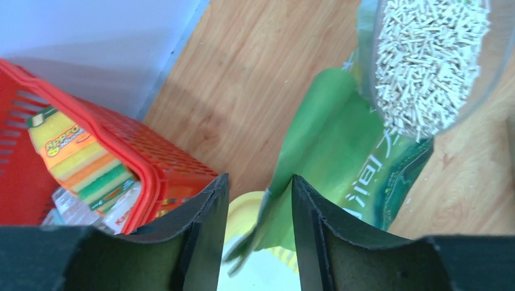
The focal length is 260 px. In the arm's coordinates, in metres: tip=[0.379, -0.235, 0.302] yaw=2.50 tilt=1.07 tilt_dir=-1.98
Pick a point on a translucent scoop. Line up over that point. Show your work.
Translucent scoop: pixel (483, 90)
Where the gripper would land: (330, 182)
Error right in the image ~ 0.108 m
Error up in the image ~ 0.039 m
Image right, in the arm's axes = (cos(yaw), sin(yaw)) = (cos(2.50), sin(2.50)) = (-0.801, 0.598)
Image up, in the arm's axes = (-sin(yaw), cos(yaw)) = (-0.598, -0.801)
Move = error right * image right + error up * image up = 0.108 * (-0.801, 0.598) + 0.039 * (-0.598, -0.801) = (-0.110, 0.033) m
New position = tip + move = (0.379, -0.235) + (-0.110, 0.033) = (0.269, -0.202) m
Length of the move = sqrt((-0.110)**2 + 0.033**2) = 0.115 m
Lined up already (within 0.02 m)? 0.115 >= 0.02, so no
